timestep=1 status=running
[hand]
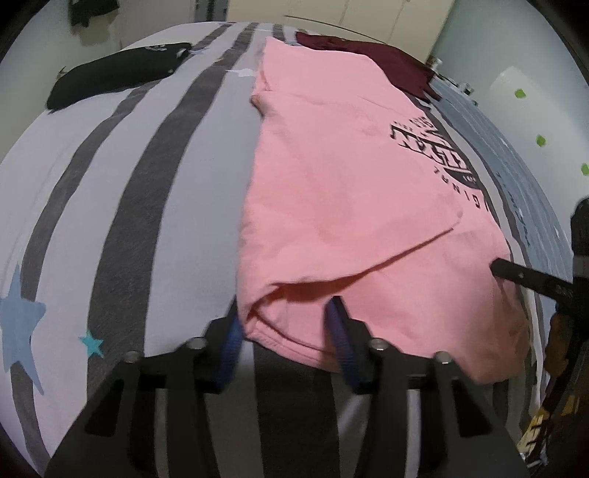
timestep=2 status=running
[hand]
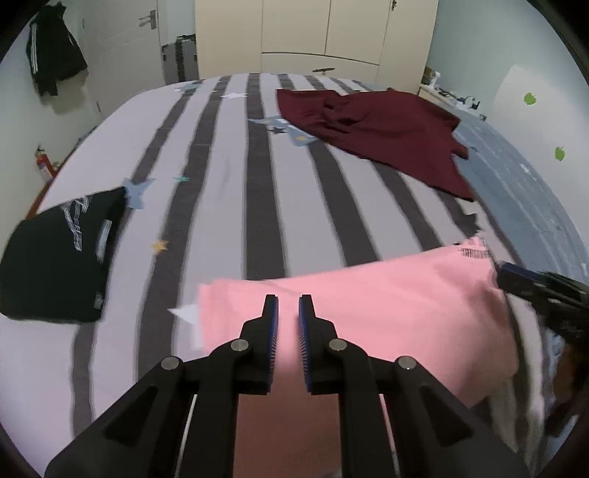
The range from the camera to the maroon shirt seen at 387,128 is 38.4 cm.
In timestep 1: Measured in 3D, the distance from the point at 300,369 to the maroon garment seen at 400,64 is 76.0 cm.
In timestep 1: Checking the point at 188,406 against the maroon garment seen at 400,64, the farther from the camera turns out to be the maroon garment seen at 400,64.
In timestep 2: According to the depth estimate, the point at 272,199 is 27.2 cm from the camera.
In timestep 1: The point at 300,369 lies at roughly 10.3 cm from the camera.
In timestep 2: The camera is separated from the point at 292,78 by 63.5 cm.
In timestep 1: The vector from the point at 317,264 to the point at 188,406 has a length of 8.3 cm.
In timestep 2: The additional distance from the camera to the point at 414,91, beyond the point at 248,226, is 99.8 cm.
